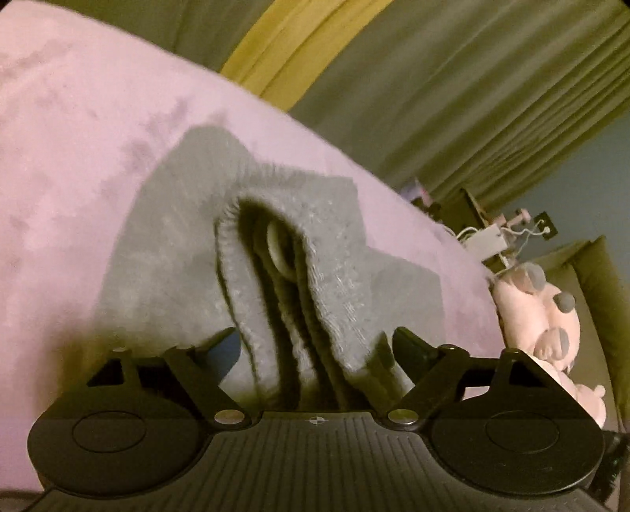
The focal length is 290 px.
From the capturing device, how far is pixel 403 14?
0.838 metres

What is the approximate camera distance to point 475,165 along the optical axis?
1.447 meters

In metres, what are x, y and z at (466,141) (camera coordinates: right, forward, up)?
(0.775, 1.337, 0.624)

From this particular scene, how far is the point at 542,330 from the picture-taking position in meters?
0.661

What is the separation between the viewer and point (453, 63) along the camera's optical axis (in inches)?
39.31

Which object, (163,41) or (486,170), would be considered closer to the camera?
(163,41)

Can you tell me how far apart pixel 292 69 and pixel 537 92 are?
1254 millimetres

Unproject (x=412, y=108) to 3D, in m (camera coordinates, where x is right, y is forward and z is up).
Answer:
(0.433, 1.200, 0.701)

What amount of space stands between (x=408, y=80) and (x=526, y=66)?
0.662 m

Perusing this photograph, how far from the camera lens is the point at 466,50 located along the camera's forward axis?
3.079 feet

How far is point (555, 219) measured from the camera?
4.659 ft

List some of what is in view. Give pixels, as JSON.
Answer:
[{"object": "gray pants", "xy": [276, 276]}]

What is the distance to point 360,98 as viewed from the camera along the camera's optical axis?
1.163 m

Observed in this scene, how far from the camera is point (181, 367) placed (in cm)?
8.2

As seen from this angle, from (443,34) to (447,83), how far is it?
0.812ft

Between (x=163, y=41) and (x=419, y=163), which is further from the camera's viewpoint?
(x=419, y=163)

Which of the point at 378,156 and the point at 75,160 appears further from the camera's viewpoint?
the point at 378,156

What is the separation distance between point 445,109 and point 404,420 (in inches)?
58.53
